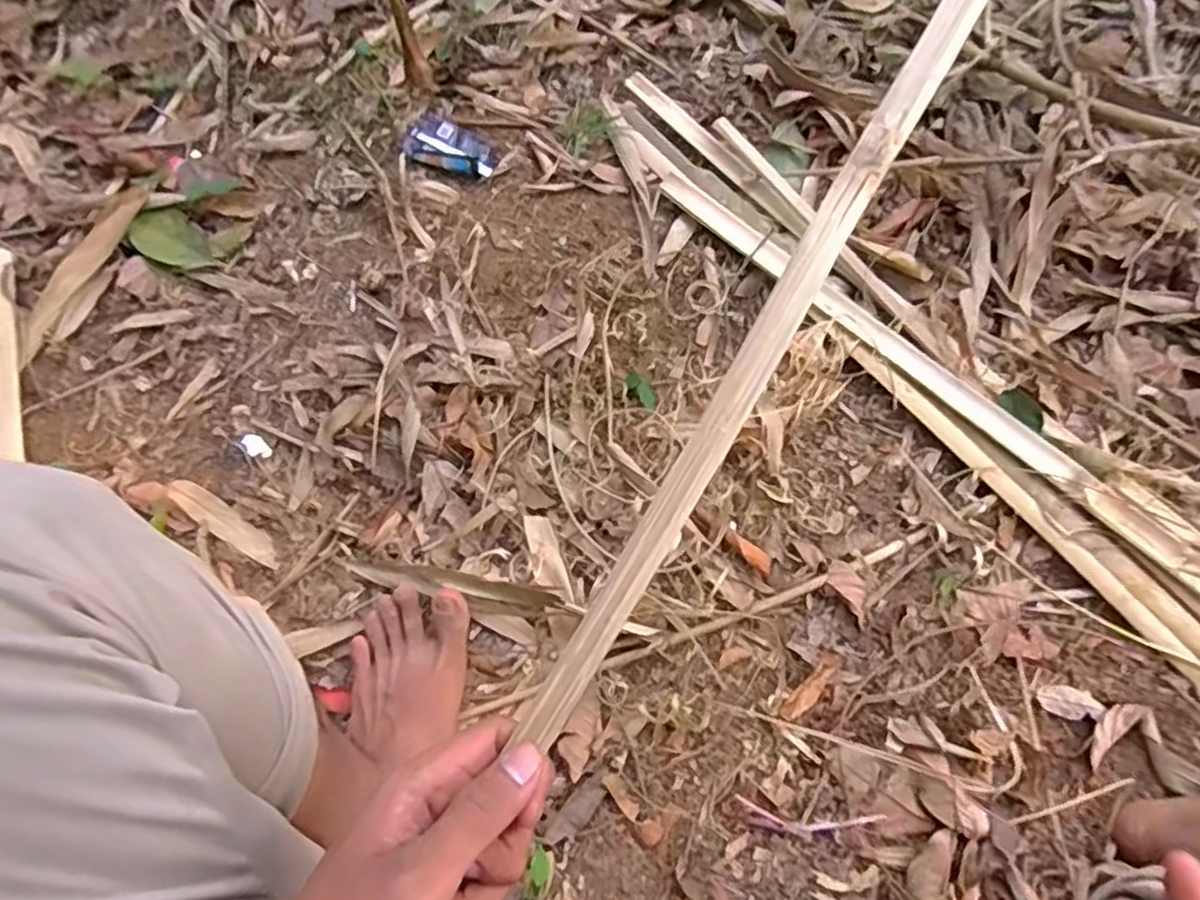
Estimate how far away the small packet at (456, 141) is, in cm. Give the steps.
Opposite edges: (407, 130), (494, 171)
Actual size ≈ 10.4 cm
Apparent size = √((494 - 407)² + (171 - 130)²) = 96 px
Focal length ≈ 690 px
Distance from the camera = focal length × actual size / apparent size = 690 × 10.4 / 96 = 74.8 cm
